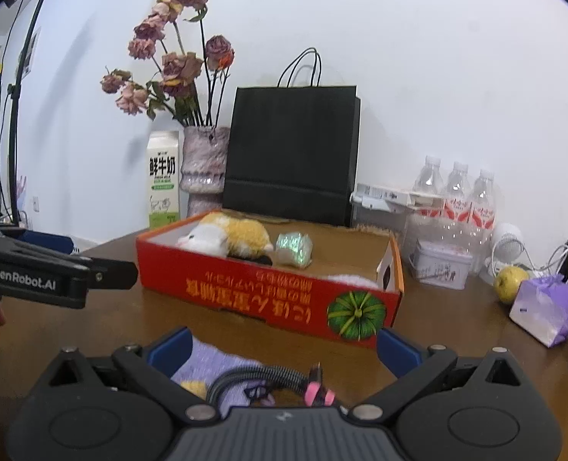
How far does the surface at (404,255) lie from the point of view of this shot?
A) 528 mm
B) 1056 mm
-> A)
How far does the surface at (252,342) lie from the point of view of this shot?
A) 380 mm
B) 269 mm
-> B)
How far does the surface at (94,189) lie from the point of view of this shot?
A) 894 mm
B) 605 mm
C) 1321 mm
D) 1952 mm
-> A)
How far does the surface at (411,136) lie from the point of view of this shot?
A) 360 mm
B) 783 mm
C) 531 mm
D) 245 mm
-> C)
